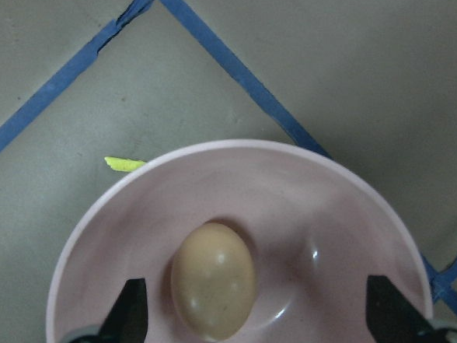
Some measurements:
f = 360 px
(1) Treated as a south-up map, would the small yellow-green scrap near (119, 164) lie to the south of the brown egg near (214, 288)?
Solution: yes
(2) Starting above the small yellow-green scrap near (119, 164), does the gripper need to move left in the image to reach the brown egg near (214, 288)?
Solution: no
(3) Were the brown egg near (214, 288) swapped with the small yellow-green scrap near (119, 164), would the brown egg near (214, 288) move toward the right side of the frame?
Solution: no
